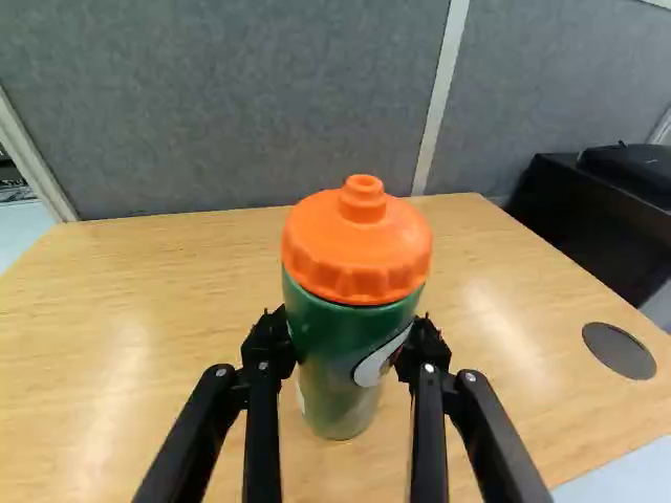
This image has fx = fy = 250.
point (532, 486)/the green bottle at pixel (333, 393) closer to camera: point (532, 486)
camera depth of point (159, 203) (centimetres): 58
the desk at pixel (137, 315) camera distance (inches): 14
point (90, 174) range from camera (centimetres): 51
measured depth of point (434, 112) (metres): 0.59
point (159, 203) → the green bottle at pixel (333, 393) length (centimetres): 65
